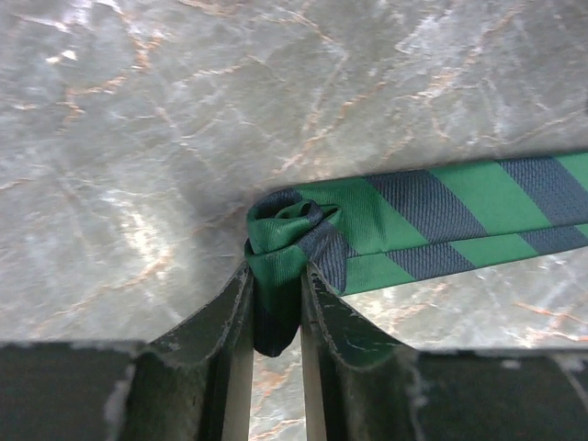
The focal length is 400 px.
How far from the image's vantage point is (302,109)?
0.159 m

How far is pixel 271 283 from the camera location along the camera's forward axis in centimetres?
12.2

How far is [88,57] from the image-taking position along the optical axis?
0.142 metres

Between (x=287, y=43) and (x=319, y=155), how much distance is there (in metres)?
0.045

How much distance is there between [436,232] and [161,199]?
0.377 ft

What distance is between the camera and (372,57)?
0.530ft

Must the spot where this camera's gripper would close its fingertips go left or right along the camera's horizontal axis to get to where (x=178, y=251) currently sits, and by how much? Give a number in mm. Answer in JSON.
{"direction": "left", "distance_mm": 40}

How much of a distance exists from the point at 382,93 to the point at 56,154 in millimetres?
130

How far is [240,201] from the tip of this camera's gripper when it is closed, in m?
0.033

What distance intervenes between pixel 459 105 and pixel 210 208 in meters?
0.114

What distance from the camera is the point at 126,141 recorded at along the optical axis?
14.9 cm

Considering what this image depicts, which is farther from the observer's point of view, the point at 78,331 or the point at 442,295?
the point at 442,295

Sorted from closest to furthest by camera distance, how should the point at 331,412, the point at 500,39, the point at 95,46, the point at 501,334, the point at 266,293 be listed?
the point at 331,412, the point at 266,293, the point at 95,46, the point at 500,39, the point at 501,334

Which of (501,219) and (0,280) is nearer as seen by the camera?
(0,280)

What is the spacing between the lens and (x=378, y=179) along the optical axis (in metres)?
0.167

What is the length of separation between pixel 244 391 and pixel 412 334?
0.114 meters

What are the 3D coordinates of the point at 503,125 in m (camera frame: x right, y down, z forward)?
(0.092, -0.042, 0.176)

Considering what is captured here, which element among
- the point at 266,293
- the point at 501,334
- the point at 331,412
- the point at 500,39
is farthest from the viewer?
the point at 501,334

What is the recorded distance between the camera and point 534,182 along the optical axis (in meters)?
0.178

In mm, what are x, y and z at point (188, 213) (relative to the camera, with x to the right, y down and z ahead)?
(-42, -3, 157)

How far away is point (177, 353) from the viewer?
0.070 meters

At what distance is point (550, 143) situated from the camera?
18.2 centimetres

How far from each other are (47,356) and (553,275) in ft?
0.710

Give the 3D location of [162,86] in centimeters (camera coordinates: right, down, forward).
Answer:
(-5.0, -5.1, 14.9)

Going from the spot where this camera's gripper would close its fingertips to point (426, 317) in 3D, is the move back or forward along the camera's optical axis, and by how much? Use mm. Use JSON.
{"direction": "forward", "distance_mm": 34}

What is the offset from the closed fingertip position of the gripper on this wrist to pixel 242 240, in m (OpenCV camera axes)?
(-0.015, -0.011, 0.013)

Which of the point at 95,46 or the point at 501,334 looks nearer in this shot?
the point at 95,46
